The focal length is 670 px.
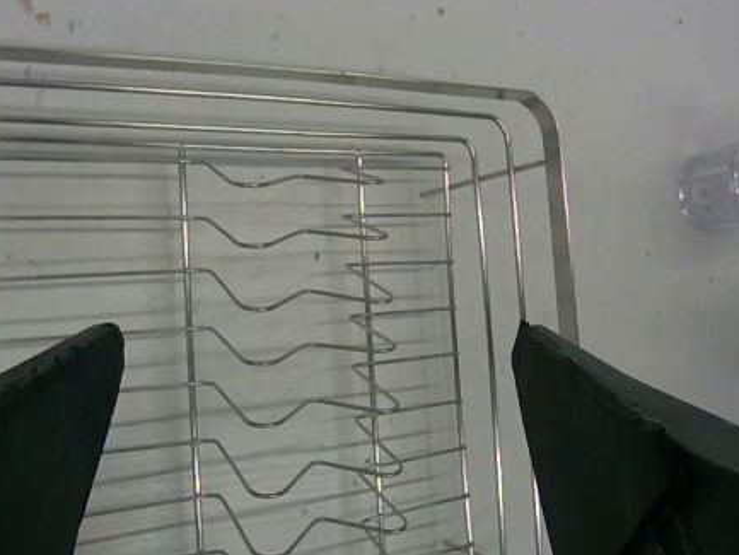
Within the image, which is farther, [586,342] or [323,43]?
[586,342]

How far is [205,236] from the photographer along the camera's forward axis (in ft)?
1.277

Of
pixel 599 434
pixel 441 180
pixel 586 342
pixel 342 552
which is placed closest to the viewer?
pixel 599 434

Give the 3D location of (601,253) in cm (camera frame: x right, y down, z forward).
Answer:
(18.1, -1.9, 52.3)

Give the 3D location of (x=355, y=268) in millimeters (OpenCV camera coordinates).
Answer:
(-9, -6, 430)

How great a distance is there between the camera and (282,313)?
0.407 meters

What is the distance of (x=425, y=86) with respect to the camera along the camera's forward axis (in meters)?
0.347

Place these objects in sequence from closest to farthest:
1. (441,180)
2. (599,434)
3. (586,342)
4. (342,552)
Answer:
(599,434)
(342,552)
(441,180)
(586,342)

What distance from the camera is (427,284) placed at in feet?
1.485

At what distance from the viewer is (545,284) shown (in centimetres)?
49.6

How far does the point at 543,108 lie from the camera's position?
364 millimetres

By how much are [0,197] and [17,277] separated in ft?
0.142

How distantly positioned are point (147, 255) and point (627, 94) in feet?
1.326

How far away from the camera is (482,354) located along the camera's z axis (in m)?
0.468

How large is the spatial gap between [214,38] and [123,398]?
21.9 centimetres

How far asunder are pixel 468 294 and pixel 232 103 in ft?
0.667

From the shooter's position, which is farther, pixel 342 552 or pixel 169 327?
pixel 342 552

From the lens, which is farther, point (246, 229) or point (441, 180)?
point (441, 180)

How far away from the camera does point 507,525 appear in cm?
46.8

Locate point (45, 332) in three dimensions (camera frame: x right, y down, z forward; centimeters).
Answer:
(-17.3, 2.9, 34.8)

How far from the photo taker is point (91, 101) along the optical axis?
1.196 feet

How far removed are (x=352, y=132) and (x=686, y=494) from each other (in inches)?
14.92

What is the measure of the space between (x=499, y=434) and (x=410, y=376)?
0.072 m
